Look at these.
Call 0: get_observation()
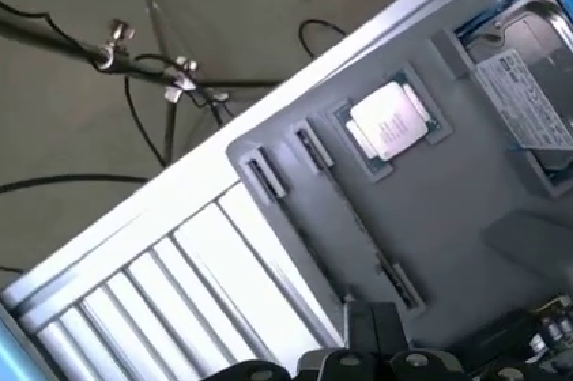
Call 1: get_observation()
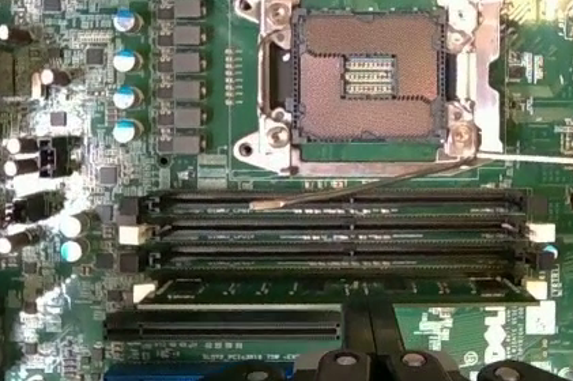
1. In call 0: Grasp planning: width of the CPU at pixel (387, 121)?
~5.0 cm
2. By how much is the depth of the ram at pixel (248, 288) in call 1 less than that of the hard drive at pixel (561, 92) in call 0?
6.1 cm
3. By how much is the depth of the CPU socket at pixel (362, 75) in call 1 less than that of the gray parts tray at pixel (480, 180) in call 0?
15.9 cm
